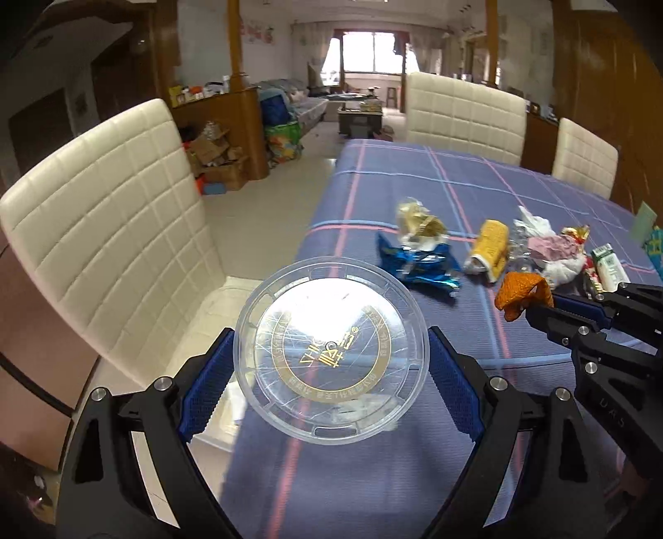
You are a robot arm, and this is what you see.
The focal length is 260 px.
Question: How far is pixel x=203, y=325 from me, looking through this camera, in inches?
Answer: 22.3 inches.

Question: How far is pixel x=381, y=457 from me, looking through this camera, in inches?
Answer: 4.9 inches.

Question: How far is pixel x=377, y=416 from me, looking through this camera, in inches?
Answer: 3.9 inches.

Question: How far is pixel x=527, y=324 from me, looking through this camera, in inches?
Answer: 7.3 inches.

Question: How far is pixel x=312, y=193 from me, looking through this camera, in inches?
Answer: 78.0 inches.

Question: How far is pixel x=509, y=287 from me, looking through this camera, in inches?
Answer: 4.7 inches.

